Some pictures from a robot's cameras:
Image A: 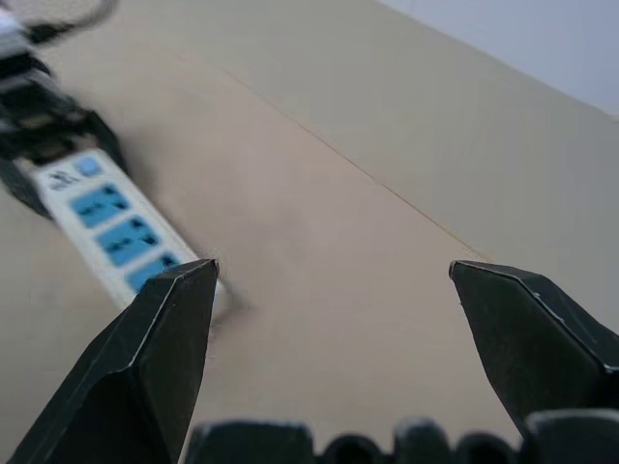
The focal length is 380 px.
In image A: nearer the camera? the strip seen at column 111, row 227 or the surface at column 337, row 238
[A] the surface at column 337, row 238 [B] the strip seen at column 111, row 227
B
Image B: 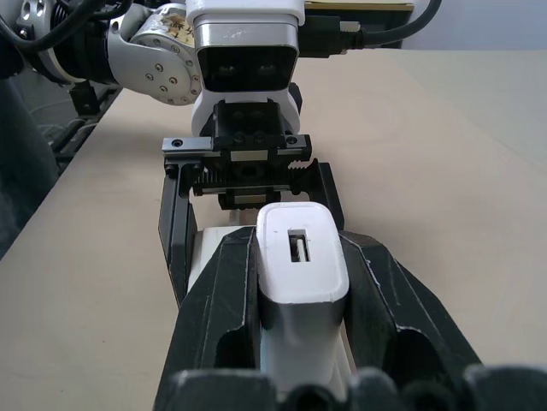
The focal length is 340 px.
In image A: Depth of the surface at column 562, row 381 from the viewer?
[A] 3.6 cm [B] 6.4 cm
B
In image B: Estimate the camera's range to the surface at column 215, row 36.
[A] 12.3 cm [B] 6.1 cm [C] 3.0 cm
A
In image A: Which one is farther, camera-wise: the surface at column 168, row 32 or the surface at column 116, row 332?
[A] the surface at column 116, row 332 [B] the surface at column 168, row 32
B
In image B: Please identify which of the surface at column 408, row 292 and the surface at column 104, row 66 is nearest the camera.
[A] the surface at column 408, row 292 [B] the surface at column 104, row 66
A
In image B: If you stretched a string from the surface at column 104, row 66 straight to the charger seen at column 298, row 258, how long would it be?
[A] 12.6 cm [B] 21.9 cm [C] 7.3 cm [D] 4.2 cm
B
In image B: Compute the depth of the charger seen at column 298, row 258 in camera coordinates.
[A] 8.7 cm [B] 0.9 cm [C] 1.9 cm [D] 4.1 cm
A
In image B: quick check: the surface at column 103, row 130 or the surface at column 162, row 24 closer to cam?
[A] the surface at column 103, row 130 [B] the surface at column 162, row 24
B
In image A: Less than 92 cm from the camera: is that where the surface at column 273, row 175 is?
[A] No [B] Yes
B
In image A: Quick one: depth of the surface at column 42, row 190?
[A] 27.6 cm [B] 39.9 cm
A
